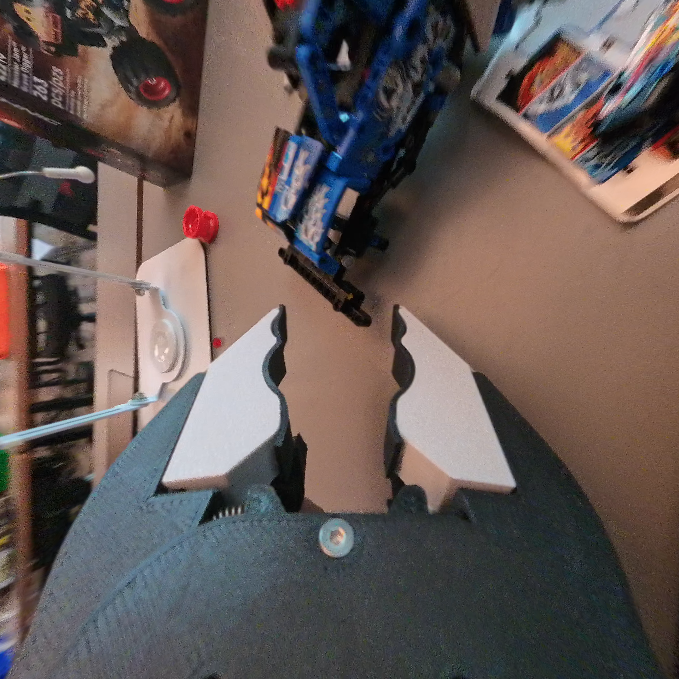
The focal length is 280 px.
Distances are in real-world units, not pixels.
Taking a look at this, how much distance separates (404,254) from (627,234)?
0.098m

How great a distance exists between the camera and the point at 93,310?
269.6 cm

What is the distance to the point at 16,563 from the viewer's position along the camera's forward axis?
3.978 feet

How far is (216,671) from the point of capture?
3.7 cm

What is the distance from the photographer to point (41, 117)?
0.227 m

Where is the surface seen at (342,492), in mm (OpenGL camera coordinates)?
(2, -109, -203)

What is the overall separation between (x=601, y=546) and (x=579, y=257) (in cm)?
12.2

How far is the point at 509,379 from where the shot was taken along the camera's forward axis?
0.144m

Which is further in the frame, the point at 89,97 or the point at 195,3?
the point at 195,3

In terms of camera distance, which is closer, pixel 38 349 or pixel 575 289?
pixel 575 289

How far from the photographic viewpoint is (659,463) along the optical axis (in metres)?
0.115

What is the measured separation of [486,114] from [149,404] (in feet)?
1.428

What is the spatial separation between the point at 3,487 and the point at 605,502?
6.866 ft

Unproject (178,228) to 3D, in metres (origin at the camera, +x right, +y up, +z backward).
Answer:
(-0.184, 0.127, -0.327)

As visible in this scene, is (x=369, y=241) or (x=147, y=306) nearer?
(x=369, y=241)

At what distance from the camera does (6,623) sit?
1.261 metres

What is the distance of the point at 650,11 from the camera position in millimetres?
113
